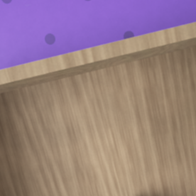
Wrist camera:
More than 5 inches between the camera and the bin at (138,140)?
A: Yes
B: No
A

dist the point at (169,115) to the point at (91,160)? Round it.
3 inches.

Checking: how far is the point at (135,174) from my camera right now?
A: 5 inches
B: 7 inches
B

what is distance between the bin at (138,140) and the point at (5,142)
A: 4 inches
B: 2 inches
A

